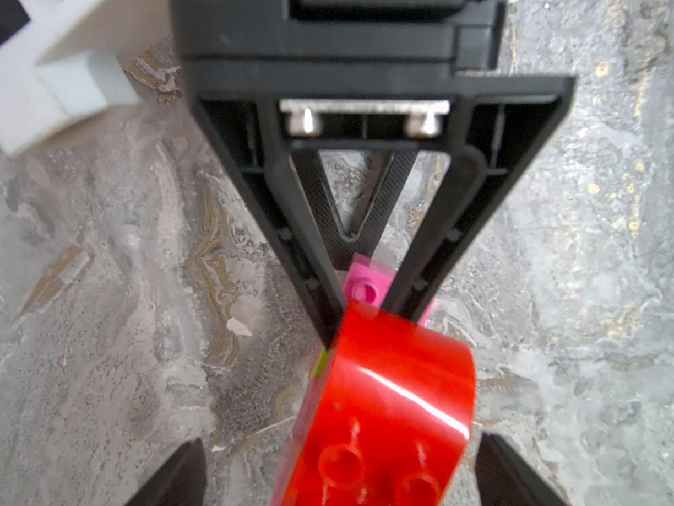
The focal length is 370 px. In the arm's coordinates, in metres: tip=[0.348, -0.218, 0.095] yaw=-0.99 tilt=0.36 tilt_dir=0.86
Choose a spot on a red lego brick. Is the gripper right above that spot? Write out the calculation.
Red lego brick: pixel (378, 441)
Going straight down, the gripper lands at: (342, 454)
Error right in the image: about 0.009 m
Error up in the image: about 0.016 m
Image right, in the arm's axes = (cos(yaw), sin(yaw)) = (cos(-0.99), sin(-0.99)) = (0.549, -0.836)
Image up, in the arm's axes = (-sin(yaw), cos(yaw)) = (0.836, 0.549)
Move = error right * image right + error up * image up = 0.009 * (0.549, -0.836) + 0.016 * (0.836, 0.549) = (0.018, 0.001) m
Target = tip + move = (0.348, -0.218) + (0.018, 0.001) = (0.366, -0.217) m
Length of the move = sqrt(0.018^2 + 0.001^2) = 0.018 m
Lined up (within 0.02 m)? 0.018 < 0.02, so yes
